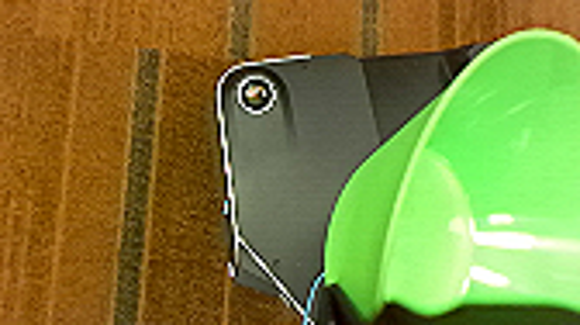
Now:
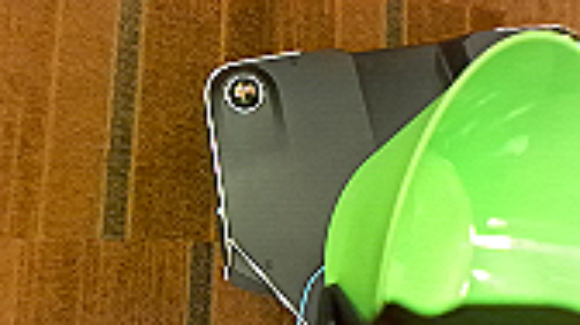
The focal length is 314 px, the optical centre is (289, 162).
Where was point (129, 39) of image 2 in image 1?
[144, 128]
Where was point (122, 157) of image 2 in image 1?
[135, 250]
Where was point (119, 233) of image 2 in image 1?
out of view
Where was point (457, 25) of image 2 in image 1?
hidden
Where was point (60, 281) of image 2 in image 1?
out of view
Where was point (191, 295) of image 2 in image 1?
out of view
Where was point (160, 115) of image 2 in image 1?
[174, 207]
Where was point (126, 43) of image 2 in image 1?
[140, 132]
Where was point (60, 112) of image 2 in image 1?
[71, 205]
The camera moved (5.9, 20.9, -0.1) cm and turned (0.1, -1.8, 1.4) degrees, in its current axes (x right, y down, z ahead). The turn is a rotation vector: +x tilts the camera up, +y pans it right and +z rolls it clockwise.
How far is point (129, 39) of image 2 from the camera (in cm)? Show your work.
Match in image 1: (144, 128)
Lens distortion: small
Corrected for the turn = (144, 128) rotated by (-0.1, 1.8, -1.4) degrees = (155, 132)
Parallax in y = 132 - 39 = 93 px
Pixels from centre = 132 - 162 = -30 px
Depth = (focal length * move down - pixels from centre * move ahead) / parallax = (314 * 20.9 - (-30) * (-0.1)) / 93 = (6562.6 - 3) / 93 = 6559.6 / 93 = 70.5 cm
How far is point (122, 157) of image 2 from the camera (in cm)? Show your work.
Match in image 1: (135, 250)
Lens distortion: small
Corrected for the turn = (135, 250) rotated by (-0.1, 1.8, -1.4) degrees = (149, 253)
Parallax in y = 253 - 157 = 96 px
Pixels from centre = 253 - 162 = 91 px
Depth = (focal length * move down - pixels from centre * move ahead) / parallax = (314 * 20.9 - 91 * (-0.1)) / 96 = (6562.6 - (-9.1)) / 96 = 6571.7 / 96 = 68.5 cm
